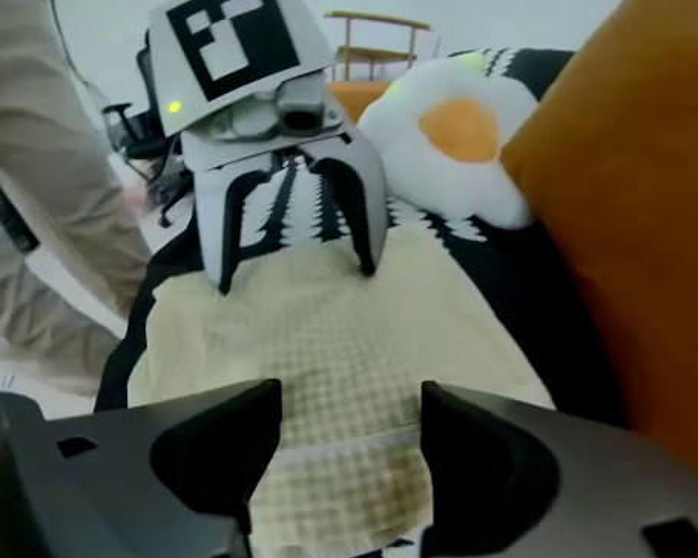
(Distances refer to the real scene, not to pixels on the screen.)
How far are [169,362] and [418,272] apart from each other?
22.5 cm

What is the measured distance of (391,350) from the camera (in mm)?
156

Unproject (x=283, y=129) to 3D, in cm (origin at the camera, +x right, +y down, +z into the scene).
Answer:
(-4.2, -9.6, 12.9)

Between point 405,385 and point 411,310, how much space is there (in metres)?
0.06

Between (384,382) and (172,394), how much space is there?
15.4 cm

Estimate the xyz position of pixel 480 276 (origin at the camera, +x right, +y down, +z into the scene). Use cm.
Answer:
(13.4, -0.1, 21.8)

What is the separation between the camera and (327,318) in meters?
0.18

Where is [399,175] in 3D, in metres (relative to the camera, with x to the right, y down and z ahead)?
(0.075, -0.151, 0.317)

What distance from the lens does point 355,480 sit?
0.10 metres

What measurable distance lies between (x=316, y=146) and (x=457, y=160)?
263 millimetres

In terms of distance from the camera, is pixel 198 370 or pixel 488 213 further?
pixel 488 213

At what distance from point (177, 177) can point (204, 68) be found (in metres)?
1.78

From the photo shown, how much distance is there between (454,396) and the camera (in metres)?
0.08

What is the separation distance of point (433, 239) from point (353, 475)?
0.23 meters

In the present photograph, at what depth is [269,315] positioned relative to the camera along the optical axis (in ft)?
0.59

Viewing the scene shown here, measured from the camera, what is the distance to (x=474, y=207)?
291 mm

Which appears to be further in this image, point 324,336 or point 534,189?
point 534,189

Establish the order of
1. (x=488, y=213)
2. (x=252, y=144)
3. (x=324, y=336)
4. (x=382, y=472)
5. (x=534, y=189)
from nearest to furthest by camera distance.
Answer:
(x=382, y=472) → (x=252, y=144) → (x=324, y=336) → (x=534, y=189) → (x=488, y=213)

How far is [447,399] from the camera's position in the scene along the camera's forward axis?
8.2cm

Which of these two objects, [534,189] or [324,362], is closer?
[324,362]

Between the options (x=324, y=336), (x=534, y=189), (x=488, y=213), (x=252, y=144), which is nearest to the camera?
(x=252, y=144)

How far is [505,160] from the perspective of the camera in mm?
265

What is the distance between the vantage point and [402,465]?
10.4cm
